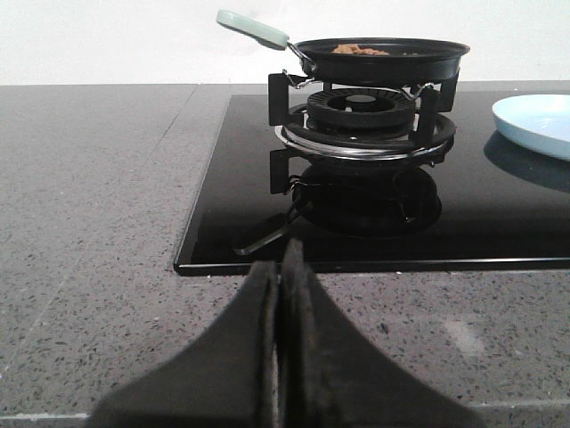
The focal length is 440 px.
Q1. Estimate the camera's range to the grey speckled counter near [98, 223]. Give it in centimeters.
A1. Maybe 30.0 centimeters.

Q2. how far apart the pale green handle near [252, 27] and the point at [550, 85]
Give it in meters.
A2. Roughly 0.551 meters.

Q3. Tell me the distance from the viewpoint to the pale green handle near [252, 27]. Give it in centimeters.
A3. 36.5 centimeters or so.

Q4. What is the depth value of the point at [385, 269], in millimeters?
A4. It's roughly 247 millimeters from the lens.

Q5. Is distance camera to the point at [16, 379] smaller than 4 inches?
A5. no

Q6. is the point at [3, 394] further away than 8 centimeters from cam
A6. yes

